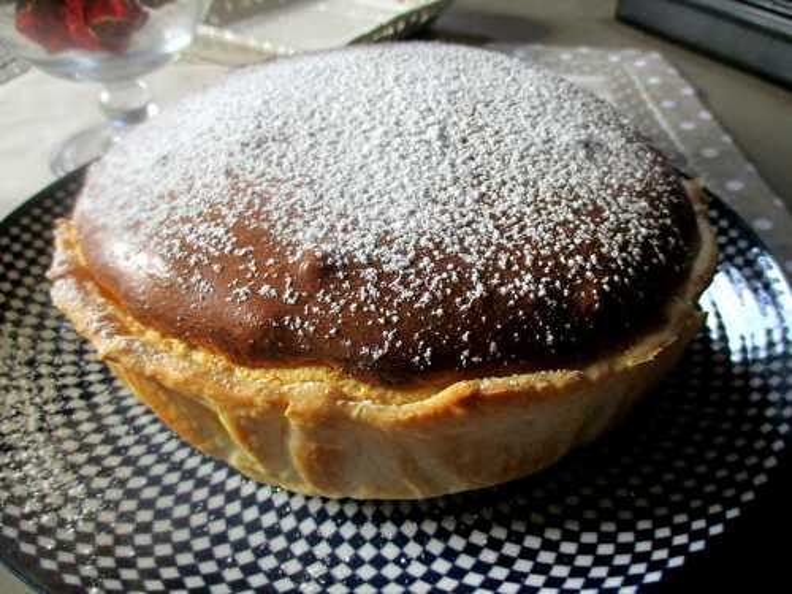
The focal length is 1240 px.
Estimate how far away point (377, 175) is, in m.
0.409
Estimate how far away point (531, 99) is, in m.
0.448
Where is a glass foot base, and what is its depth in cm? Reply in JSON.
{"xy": [83, 149], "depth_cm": 58.6}
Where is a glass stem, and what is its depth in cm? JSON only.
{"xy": [125, 103], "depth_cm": 58.9}
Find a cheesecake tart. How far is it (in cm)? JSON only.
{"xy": [388, 266], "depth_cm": 38.3}
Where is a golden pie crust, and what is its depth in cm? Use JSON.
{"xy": [374, 417], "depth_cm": 36.7}
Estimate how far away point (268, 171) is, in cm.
41.1
